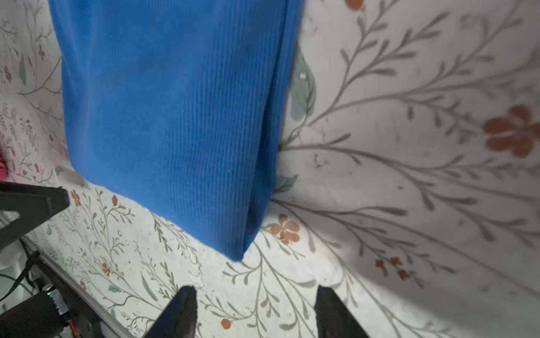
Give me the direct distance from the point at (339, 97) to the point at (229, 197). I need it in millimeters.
57 mm
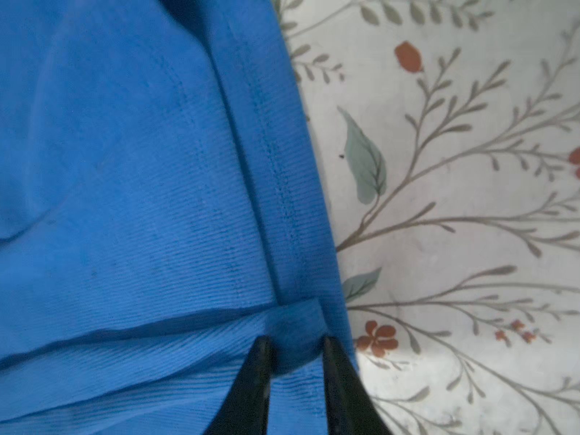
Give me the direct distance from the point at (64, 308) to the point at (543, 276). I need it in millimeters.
202 mm
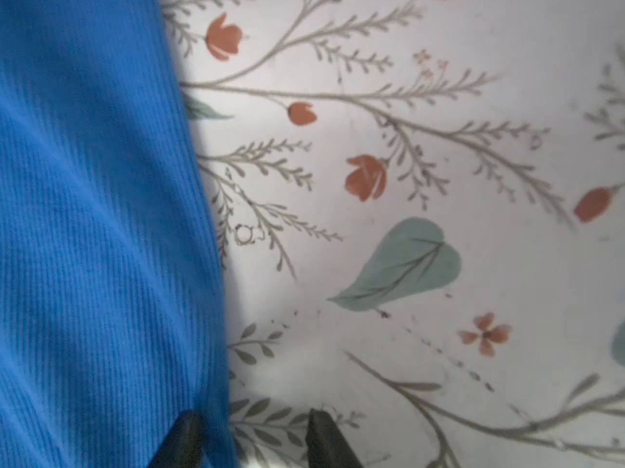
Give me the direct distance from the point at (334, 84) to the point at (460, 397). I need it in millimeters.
86 mm
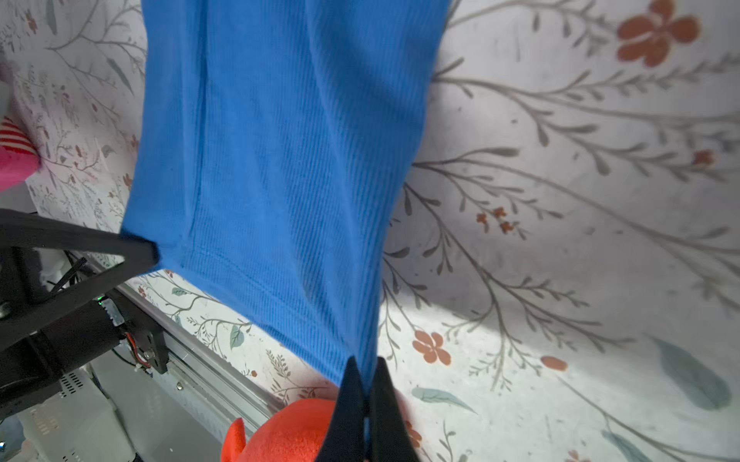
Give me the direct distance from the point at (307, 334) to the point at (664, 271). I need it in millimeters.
150 mm
